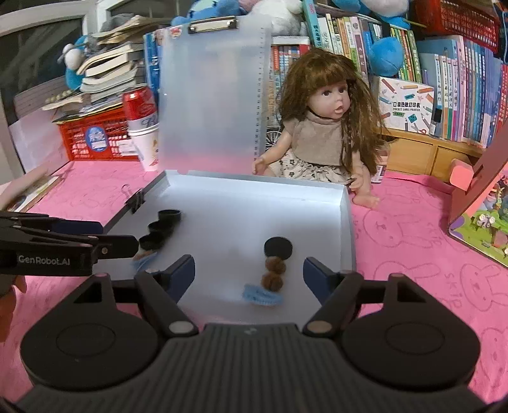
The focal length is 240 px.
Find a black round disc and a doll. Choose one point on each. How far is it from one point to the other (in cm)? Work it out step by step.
Black round disc: at (279, 247), depth ≈ 26.7 cm
Doll: at (329, 139), depth ≈ 34.4 cm
Offset in the image plane ≈ 17.2 cm
Depth offset = 34.4 - 26.7 = 7.7 cm
Total distance = √(offset in the image plane² + depth offset²) = √(17.2² + 7.7²) = 18.8 cm
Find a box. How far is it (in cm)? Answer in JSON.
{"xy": [406, 102], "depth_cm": 33.5}
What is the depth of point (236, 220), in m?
0.315
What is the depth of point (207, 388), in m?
0.036
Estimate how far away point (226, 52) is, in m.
0.363
